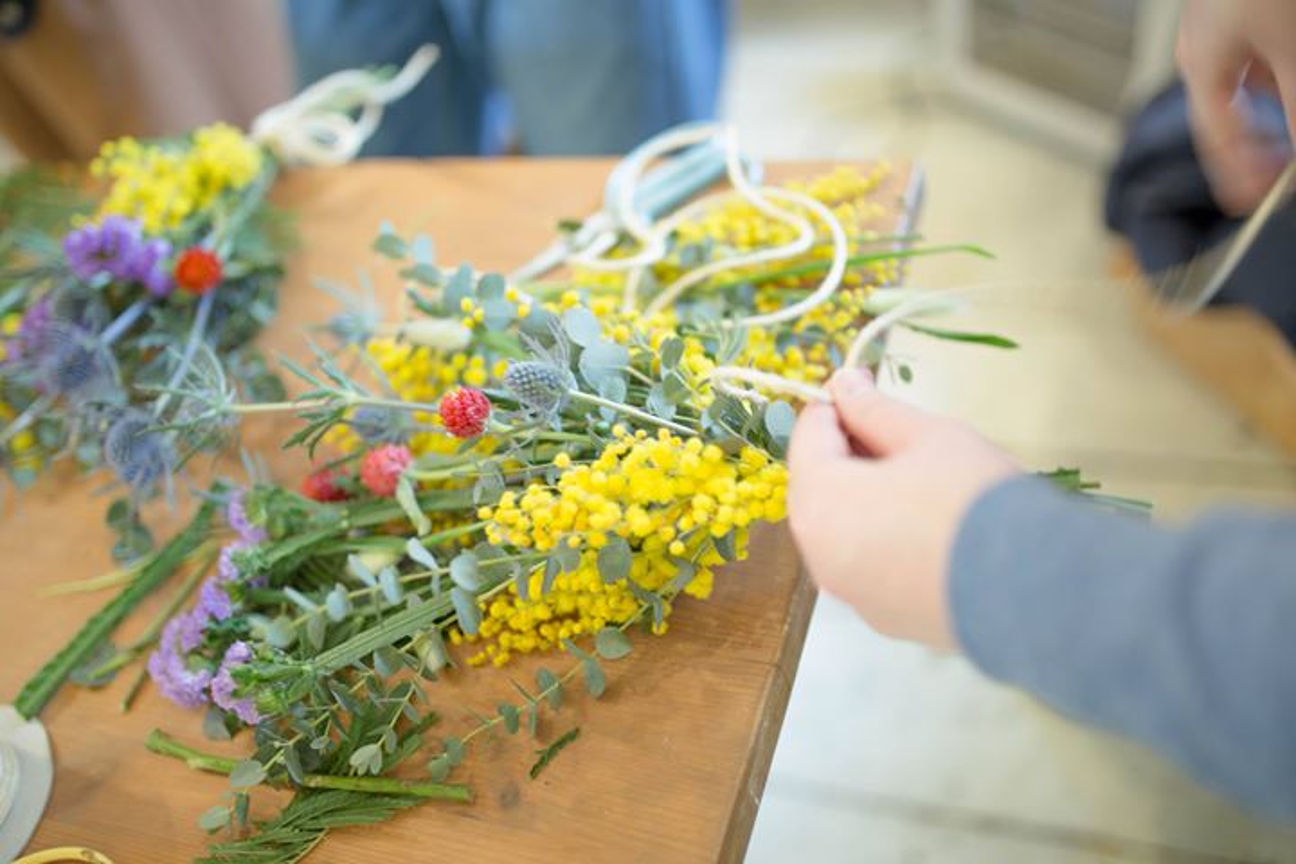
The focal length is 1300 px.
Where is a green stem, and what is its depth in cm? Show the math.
Position in the image: (310, 780)
Edges: (144, 744), (468, 798)
Size in the image = √((468 − 144)² + (798 − 744)²) = 328 px
True size ≈ 12.1 cm
Depth = focal length × true size / size in the image = 1300 × 12.1 / 328 = 48.0 cm
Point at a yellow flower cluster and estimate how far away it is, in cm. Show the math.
Position in the image: (632, 512)
Edges: (485, 609), (769, 458)
Size in the image = √((769 − 485)² + (609 − 458)²) = 322 px
True size ≈ 10.8 cm
Depth = focal length × true size / size in the image = 1300 × 10.8 / 322 = 43.6 cm
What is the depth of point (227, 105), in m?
0.890
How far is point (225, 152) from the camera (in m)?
0.679
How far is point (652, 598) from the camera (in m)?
0.452
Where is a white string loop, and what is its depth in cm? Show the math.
Position in the image: (333, 114)
Edges: (269, 148), (440, 53)
Size in the image = √((440 − 269)² + (148 − 53)²) = 196 px
True size ≈ 11.0 cm
Depth = focal length × true size / size in the image = 1300 × 11.0 / 196 = 73.0 cm
